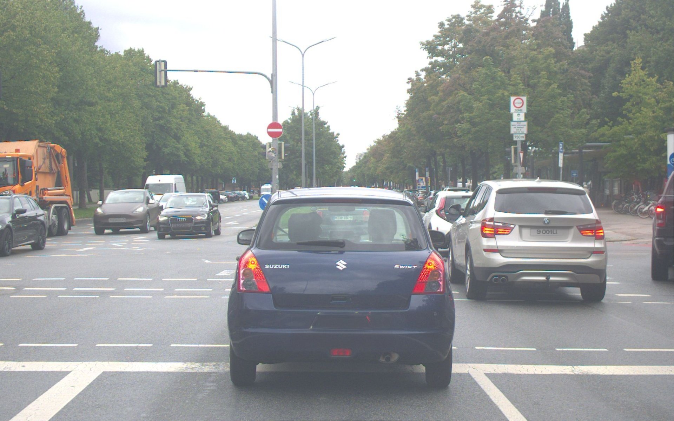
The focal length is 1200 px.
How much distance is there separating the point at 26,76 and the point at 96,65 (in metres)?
17.5

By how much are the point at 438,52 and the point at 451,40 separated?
1.17m

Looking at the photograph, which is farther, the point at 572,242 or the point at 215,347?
the point at 572,242

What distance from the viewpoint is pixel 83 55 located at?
2457 inches

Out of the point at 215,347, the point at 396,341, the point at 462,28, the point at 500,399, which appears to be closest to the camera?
the point at 396,341

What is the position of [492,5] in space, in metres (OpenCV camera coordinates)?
(9.23, -11.70, 70.40)

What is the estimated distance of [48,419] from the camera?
7863mm

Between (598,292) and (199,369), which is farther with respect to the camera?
(598,292)

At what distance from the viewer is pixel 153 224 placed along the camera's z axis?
142 feet

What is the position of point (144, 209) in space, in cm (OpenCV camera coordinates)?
(-686, 12, 4343)

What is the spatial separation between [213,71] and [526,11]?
91.1 ft

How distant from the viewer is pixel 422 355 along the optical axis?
8267 mm

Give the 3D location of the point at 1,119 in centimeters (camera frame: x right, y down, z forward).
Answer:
(-1551, -404, 5606)

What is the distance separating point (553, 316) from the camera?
14.6m

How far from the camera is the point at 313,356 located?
821 centimetres

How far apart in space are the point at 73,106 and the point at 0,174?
21.0 m

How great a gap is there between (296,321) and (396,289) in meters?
0.73

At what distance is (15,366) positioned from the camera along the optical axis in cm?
1009

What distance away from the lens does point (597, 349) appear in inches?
458

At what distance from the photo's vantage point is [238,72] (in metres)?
42.9

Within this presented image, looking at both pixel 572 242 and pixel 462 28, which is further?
pixel 462 28

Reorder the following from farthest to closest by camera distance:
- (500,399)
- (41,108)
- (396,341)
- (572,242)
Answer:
(41,108) → (572,242) → (500,399) → (396,341)

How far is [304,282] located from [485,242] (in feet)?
25.2
